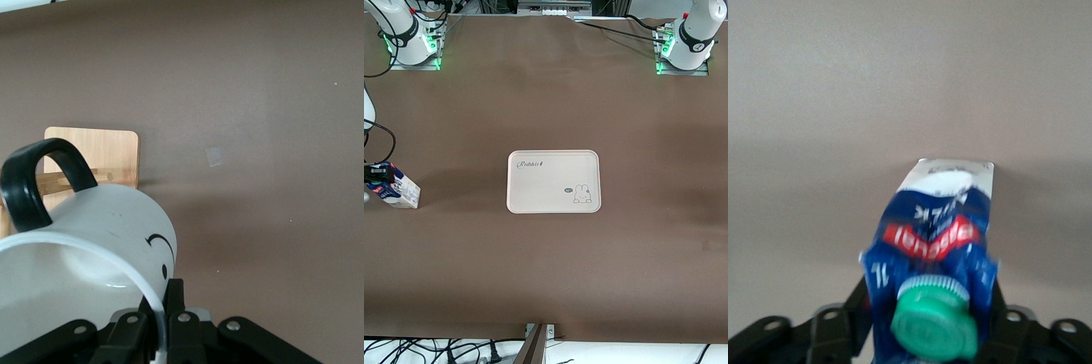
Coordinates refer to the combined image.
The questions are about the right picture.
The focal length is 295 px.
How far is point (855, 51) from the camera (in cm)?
28.1
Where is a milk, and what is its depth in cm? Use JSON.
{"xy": [934, 242], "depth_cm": 12.6}
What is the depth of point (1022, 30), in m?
0.258
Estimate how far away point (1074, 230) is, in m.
0.294
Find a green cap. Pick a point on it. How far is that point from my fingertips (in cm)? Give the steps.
Where the fingertips would meet: at (931, 290), depth ≈ 16.4 cm
Green cap: at (934, 322), depth ≈ 10.6 cm
Ahead = object depth - fingertip depth = 10.6 - 16.4 = -5.8 cm
Right of the fingertips ≈ 0.5 cm
Down from the fingertips ≈ -0.9 cm
Total distance = sqrt(ahead^2 + right^2 + down^2) = sqrt((-5.8)^2 + 0.5^2 + (-0.9)^2) = 5.9 cm
